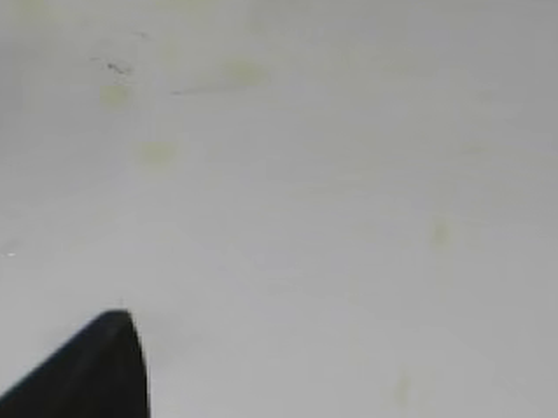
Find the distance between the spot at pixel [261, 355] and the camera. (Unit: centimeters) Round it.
~35 cm.

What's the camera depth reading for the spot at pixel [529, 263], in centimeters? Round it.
~37 cm.

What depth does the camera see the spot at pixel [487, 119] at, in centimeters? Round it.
~42 cm.

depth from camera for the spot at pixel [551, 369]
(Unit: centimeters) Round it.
~34 cm.

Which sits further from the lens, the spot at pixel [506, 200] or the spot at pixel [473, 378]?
The spot at pixel [506, 200].

